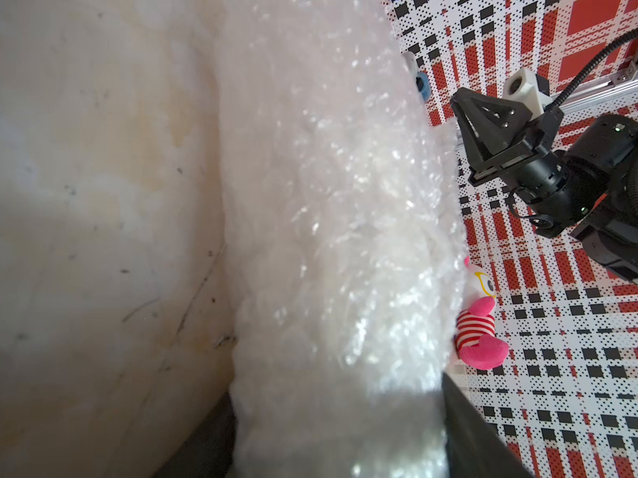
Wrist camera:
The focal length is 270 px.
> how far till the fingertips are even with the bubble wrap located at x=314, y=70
0.6 inches.
